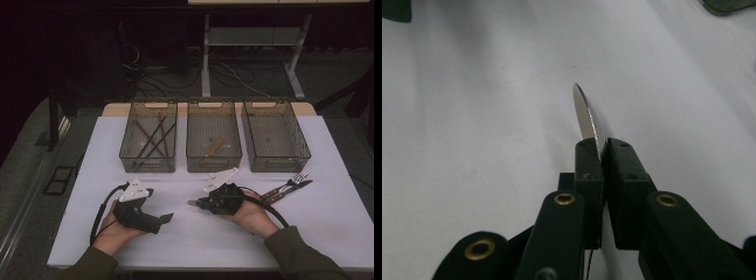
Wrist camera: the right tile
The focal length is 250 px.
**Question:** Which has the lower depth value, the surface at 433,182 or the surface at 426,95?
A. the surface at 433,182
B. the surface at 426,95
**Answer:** A

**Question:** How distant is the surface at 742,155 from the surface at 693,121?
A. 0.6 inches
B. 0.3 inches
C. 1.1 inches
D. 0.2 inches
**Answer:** C

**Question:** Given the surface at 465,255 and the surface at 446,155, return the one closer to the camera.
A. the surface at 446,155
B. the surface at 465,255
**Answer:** B

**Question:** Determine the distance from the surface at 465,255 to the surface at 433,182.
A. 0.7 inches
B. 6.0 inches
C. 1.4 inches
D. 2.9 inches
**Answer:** D

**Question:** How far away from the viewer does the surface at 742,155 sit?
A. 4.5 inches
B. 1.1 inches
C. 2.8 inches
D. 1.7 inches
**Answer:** A

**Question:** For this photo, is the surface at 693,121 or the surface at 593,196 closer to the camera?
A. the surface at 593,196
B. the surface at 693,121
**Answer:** A

